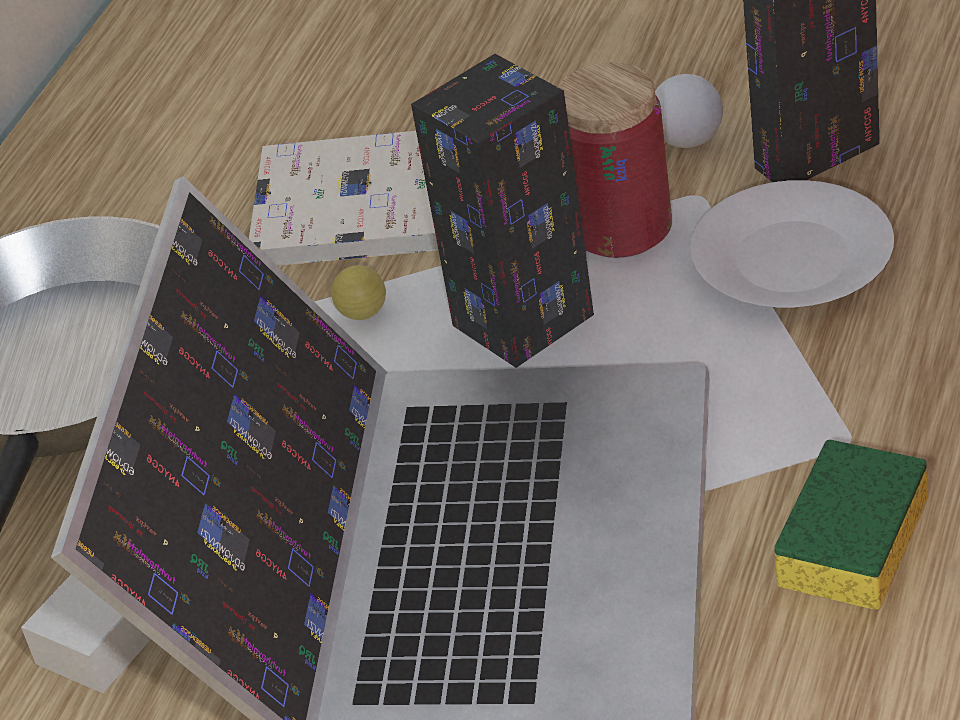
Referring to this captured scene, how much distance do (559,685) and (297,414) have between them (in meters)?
0.26

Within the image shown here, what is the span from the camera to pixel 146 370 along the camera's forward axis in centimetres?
138.7

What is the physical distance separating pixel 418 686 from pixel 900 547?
1.017 feet

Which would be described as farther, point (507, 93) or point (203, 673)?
point (507, 93)

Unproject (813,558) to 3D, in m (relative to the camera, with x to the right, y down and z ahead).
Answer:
(0.203, 0.121, 1.390)

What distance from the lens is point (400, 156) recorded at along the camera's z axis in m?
1.79

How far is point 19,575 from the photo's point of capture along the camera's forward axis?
1.52 meters

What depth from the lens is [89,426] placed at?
1.57m

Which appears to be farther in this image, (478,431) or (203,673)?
(478,431)

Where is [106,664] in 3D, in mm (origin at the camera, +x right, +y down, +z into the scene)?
(-233, 190, 1427)

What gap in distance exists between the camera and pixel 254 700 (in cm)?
133.7

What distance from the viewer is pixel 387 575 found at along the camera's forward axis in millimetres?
1458

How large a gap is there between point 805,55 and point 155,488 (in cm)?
60.3

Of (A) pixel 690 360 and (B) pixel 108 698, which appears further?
(A) pixel 690 360

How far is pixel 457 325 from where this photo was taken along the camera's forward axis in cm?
164.6

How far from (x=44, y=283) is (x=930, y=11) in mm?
747

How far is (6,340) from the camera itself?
1706 millimetres
